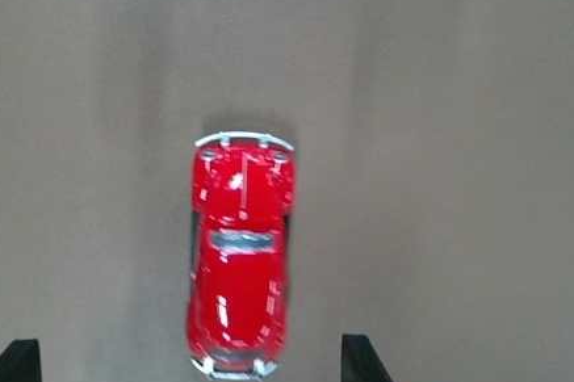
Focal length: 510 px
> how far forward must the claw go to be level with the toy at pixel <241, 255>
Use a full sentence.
Projected onto the approach axis, the distance from the fingertips to the toy at pixel <241, 255> comes to 5.0 centimeters.
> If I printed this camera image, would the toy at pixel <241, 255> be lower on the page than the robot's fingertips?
No.
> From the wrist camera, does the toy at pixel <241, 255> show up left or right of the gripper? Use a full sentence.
Relative to the end effector, the toy at pixel <241, 255> falls on the right.
